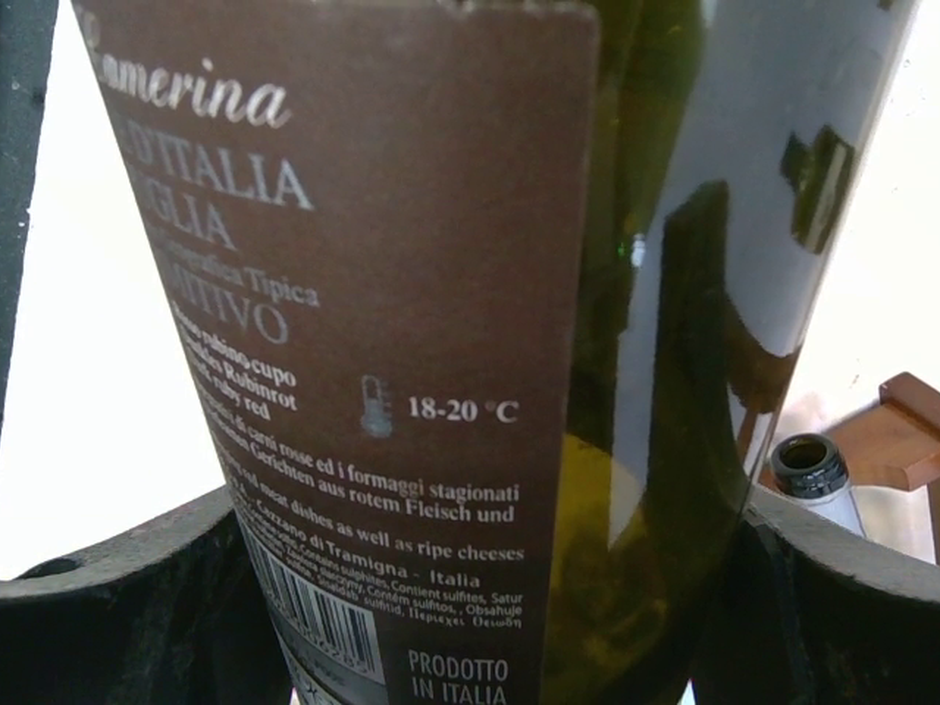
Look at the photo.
The distance separating the bottle seen at [475, 197] from the fingertips is 111 mm.
